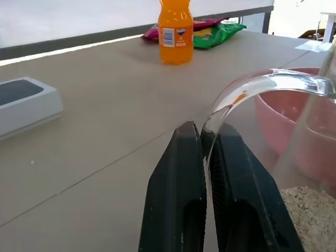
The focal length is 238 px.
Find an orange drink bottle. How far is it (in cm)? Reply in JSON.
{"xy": [176, 16], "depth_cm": 40.4}
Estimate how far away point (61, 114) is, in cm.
28.2
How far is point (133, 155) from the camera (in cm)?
21.5
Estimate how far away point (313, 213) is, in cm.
13.2
